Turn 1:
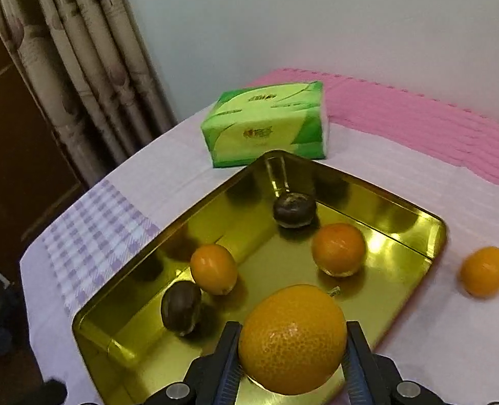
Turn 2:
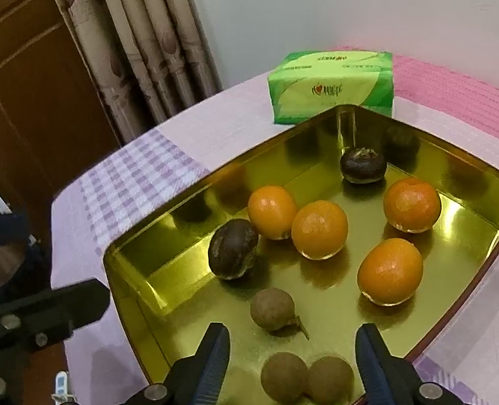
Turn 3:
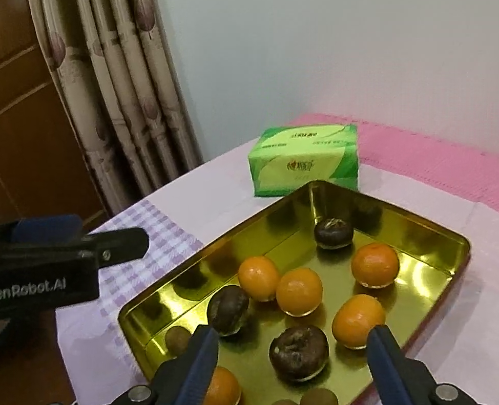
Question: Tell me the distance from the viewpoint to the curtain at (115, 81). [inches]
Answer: 39.5

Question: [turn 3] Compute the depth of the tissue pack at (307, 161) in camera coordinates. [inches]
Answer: 14.2

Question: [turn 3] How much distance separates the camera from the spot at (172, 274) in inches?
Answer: 9.8

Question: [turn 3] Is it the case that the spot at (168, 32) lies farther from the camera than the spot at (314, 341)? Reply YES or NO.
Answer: YES.

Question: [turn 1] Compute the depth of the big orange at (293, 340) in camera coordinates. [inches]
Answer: 3.5

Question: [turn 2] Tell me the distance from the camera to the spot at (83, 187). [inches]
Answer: 15.7

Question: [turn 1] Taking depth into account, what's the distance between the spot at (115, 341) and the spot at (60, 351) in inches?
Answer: 3.1

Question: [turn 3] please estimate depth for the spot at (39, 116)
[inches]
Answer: 37.9

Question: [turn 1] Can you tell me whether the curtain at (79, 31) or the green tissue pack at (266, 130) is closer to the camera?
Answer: green tissue pack

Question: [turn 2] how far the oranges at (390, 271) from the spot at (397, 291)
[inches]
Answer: 0.5

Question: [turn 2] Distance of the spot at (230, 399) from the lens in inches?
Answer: 5.9

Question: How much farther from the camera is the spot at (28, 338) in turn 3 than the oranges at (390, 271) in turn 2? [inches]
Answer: 36.1

